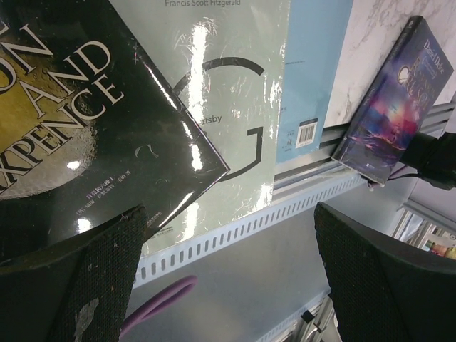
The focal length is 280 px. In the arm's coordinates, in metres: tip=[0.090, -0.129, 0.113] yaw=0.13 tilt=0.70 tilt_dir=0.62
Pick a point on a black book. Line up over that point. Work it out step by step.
Black book: pixel (100, 140)
Where the gripper would land: (173, 158)
Offset right in the picture ≈ -0.041 m
Offset up in the picture ≈ 0.024 m
Picture right, in the arm's axes = (cos(yaw), sin(yaw)) = (cos(0.13), sin(0.13)) = (0.992, 0.130)
Picture up, in the arm's axes = (-sin(yaw), cos(yaw)) = (-0.130, 0.992)
Move = offset right × picture right + offset up × picture up = -0.041 × (0.992, 0.130) + 0.024 × (-0.130, 0.992) = (-0.044, 0.018) m
Target = tip + move = (0.090, -0.129) + (-0.044, 0.018) = (0.046, -0.111) m
Length of the move = √((-0.044)² + 0.018²) = 0.048 m
Lined up already (within 0.02 m)? 0.048 ≥ 0.02, so no
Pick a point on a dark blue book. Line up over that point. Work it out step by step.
Dark blue book: pixel (410, 80)
Where the gripper would land: (173, 158)
Offset right in the picture ≈ 0.388 m
Offset up in the picture ≈ -0.010 m, after correcting for the viewing angle (in raw pixels, the point is above the landing spot)
Picture right, in the arm's axes = (cos(yaw), sin(yaw)) = (cos(0.13), sin(0.13)) = (0.992, 0.130)
Picture up, in the arm's axes = (-sin(yaw), cos(yaw)) = (-0.130, 0.992)
Move = offset right × picture right + offset up × picture up = 0.388 × (0.992, 0.130) + (-0.010) × (-0.130, 0.992) = (0.386, 0.041) m
Target = tip + move = (0.090, -0.129) + (0.386, 0.041) = (0.476, -0.088) m
Length of the move = √(0.386² + 0.041²) = 0.388 m
Lined up already (within 0.02 m)? 0.388 ≥ 0.02, so no
